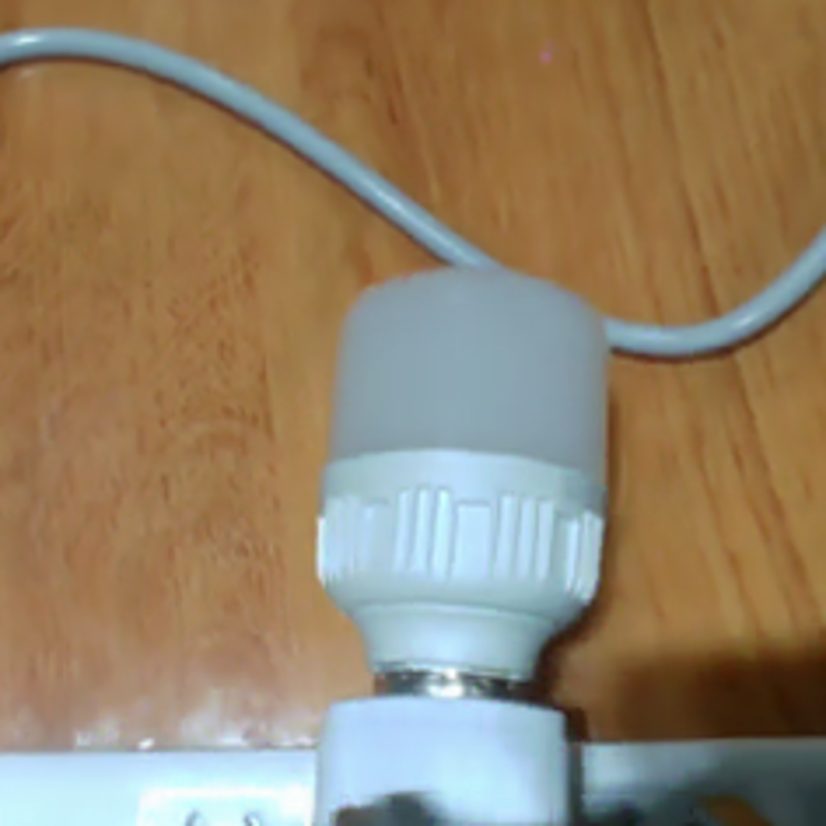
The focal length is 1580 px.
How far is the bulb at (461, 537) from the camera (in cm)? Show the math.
True size ≈ 6.9 cm
Edges: (458, 691), (467, 271)
Size in the image = √((467 - 458)² + (691 - 271)²) = 420 px
Depth = focal length × true size / size in the image = 1580 × 6.9 / 420 = 26.0 cm
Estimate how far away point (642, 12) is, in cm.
36.8
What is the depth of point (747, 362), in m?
0.35
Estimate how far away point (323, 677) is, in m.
0.34
